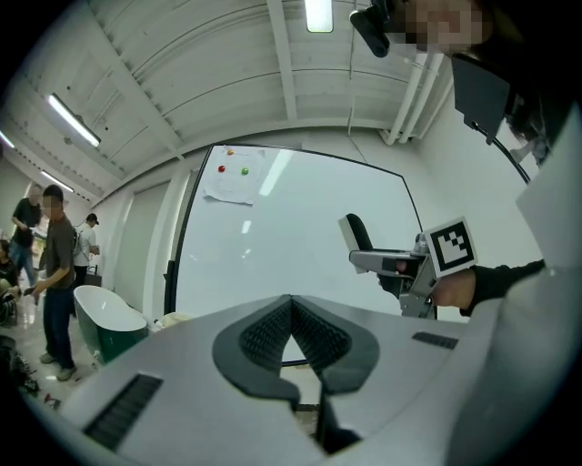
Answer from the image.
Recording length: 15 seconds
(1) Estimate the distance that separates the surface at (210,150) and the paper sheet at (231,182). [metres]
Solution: About 0.251m, straight-line.
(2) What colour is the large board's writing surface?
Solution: The board's surface is white.
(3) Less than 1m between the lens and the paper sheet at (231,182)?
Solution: Yes
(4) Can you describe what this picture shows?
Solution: A wide-angle view from a gripper shows its dark jaws in front of a large whiteboard, with another hand-held device on the right and several people standing on the left of the room.
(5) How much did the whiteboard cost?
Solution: The photo can't tell us the whiteboard's price.
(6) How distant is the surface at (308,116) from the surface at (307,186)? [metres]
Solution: 1.361m or so.
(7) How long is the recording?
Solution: 15 seconds
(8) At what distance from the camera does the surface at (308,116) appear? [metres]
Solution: Somewhere near 1.316m.
